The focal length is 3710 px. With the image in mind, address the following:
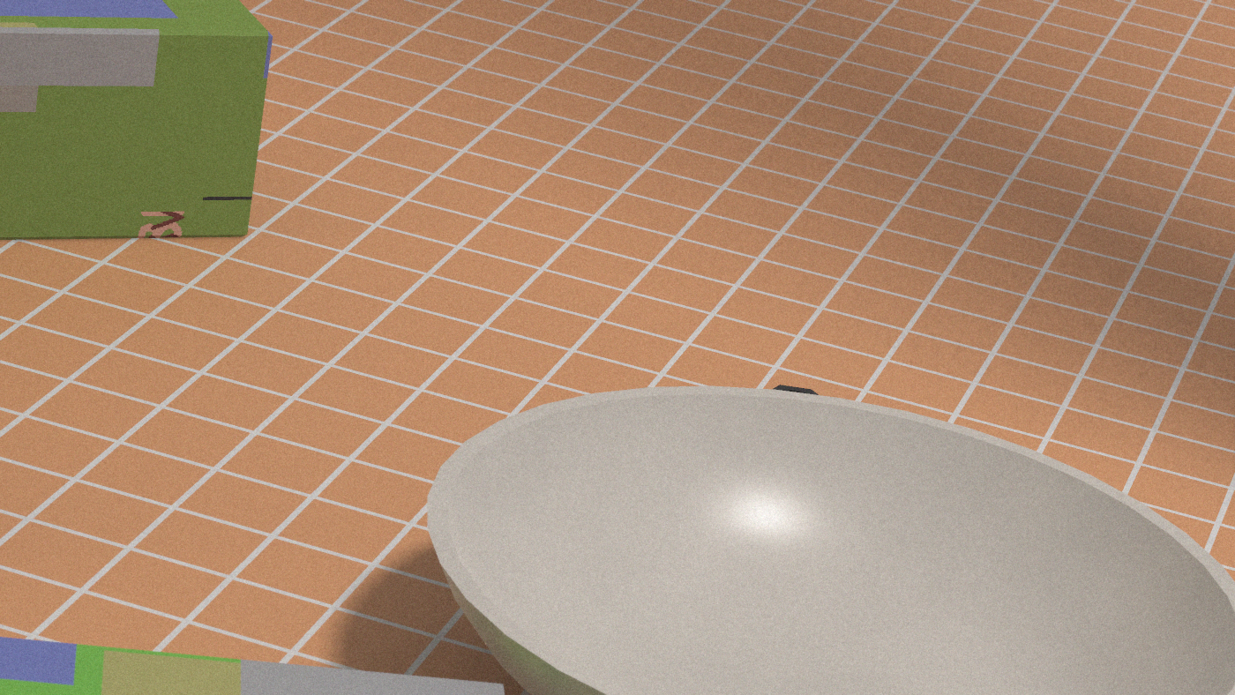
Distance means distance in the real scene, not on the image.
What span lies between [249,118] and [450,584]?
0.593ft

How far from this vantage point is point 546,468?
553 mm

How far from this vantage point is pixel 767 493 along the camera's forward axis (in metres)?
0.571

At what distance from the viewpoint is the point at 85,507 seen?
0.563m

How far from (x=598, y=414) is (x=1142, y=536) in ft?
0.274

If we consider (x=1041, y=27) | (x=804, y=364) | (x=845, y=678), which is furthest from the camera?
(x=1041, y=27)

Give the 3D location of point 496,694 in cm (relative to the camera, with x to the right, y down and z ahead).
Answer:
(-1.6, 4.5, 48.4)

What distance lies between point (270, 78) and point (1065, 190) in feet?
0.544

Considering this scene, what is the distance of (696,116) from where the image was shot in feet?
2.544

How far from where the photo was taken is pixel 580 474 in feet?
1.829

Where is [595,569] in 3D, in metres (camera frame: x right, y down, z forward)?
(-0.003, 0.033, 0.551)

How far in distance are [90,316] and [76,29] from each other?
0.170 feet

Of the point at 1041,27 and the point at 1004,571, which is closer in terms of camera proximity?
the point at 1004,571

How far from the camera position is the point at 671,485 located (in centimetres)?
56.7

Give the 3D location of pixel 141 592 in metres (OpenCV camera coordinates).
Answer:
(-0.069, 0.036, 0.540)

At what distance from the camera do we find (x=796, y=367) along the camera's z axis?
25.92 inches

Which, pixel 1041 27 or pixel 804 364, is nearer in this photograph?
pixel 804 364

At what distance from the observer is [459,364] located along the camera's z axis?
635mm

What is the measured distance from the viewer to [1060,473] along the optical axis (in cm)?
56.6

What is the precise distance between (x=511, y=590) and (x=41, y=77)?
16.3cm

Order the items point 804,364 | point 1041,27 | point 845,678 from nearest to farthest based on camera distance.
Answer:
point 845,678 < point 804,364 < point 1041,27

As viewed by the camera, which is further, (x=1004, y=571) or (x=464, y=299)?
(x=464, y=299)

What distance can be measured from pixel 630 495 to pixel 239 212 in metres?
0.137
